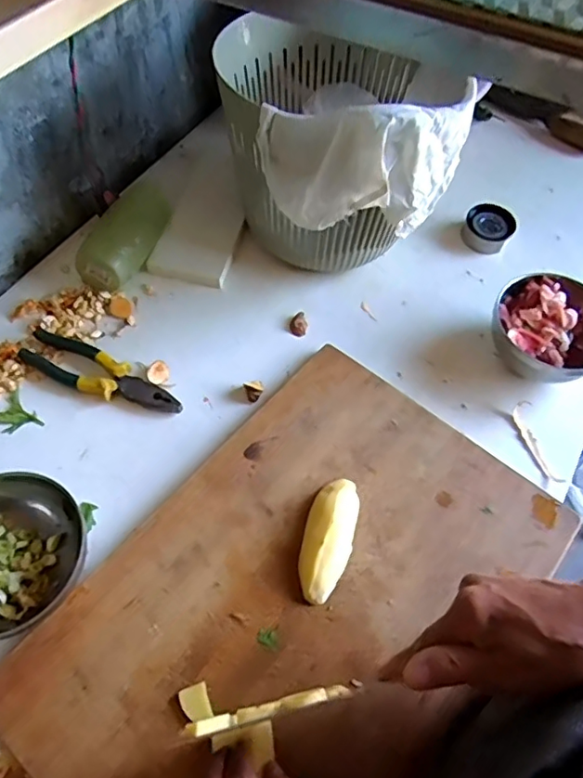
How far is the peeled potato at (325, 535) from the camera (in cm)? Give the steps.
Opposite edges: (340, 478), (314, 605)
True size parallel to the image plane ≈ 12.4 cm
Apparent size = √((340 − 314)² + (605 − 478)²) = 130 px
Focal length ≈ 560 px
Distance from the camera = focal length × true size / apparent size = 560 × 12.4 / 130 = 53.4 cm
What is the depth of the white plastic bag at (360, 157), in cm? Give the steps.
Opposite edges: (259, 117), (490, 86)
True size parallel to the image plane ≈ 24.1 cm
Apparent size = √((490 − 259)² + (117 − 86)²) = 233 px
Distance from the camera = focal length × true size / apparent size = 560 × 24.1 / 233 = 57.9 cm
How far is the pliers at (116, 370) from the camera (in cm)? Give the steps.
Opposite edges: (25, 349), (173, 413)
True size parallel to the image plane ≈ 18.4 cm
Apparent size = √((173 − 25)² + (413 − 349)²) = 161 px
Distance from the camera = focal length × true size / apparent size = 560 × 18.4 / 161 = 64.0 cm
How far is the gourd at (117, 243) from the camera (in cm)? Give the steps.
Opposite edges: (158, 189), (88, 286)
True size parallel to the image plane ≈ 15.2 cm
Apparent size = √((158 − 88)² + (286 − 189)²) = 120 px
Distance from the camera = focal length × true size / apparent size = 560 × 15.2 / 120 = 70.9 cm
